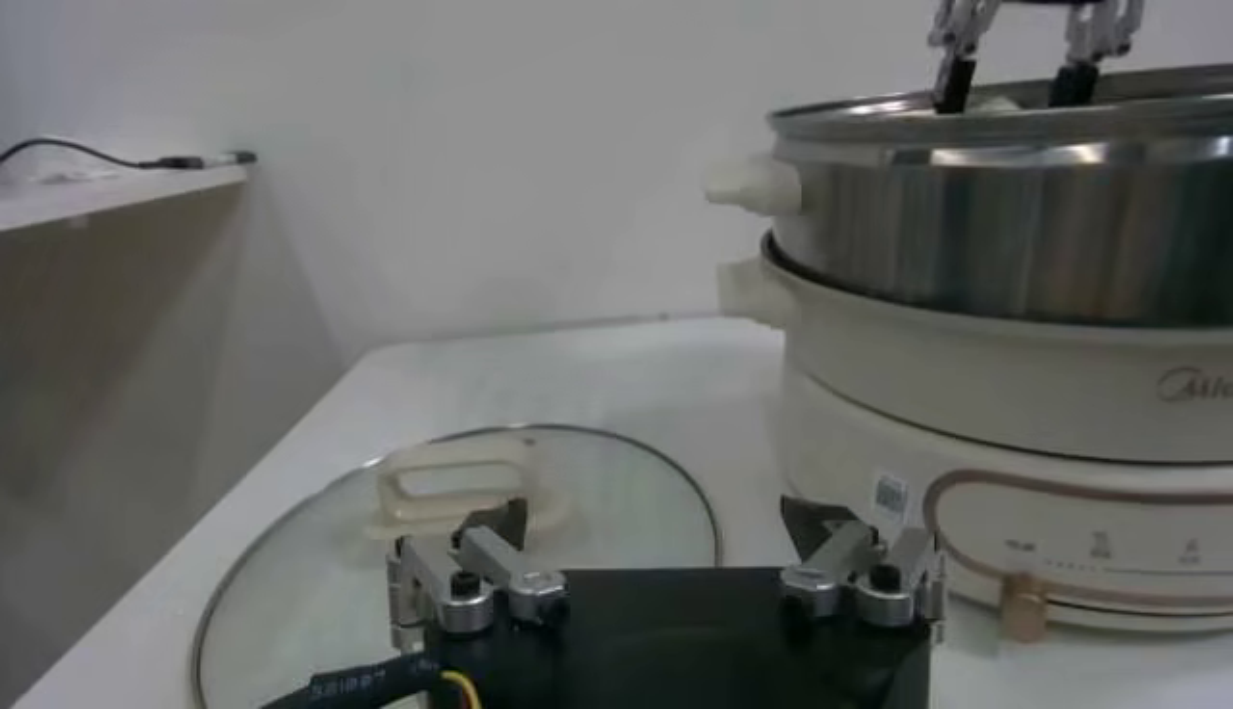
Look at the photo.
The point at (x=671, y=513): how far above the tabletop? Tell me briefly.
Measured up from the tabletop, the point at (x=671, y=513) is at 0.0 centimetres.
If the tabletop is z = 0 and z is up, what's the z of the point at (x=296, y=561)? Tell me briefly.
Relative to the tabletop, the height of the point at (x=296, y=561) is 0.0 centimetres.
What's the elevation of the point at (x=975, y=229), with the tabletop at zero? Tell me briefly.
Measured up from the tabletop, the point at (x=975, y=229) is at 18.1 centimetres.
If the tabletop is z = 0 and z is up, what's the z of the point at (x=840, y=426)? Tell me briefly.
The point at (x=840, y=426) is 7.4 centimetres above the tabletop.
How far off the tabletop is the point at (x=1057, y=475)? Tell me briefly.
The point at (x=1057, y=475) is 8.3 centimetres above the tabletop.
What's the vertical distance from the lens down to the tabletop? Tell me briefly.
The lens's height over the tabletop is 24.1 centimetres.
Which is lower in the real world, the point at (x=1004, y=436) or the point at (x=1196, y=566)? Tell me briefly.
The one that's lower is the point at (x=1196, y=566).
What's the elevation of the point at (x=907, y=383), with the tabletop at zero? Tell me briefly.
Measured up from the tabletop, the point at (x=907, y=383) is at 11.0 centimetres.
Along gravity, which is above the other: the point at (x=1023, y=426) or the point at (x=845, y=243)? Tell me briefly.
Of the point at (x=1023, y=426) and the point at (x=845, y=243), the point at (x=845, y=243) is higher.
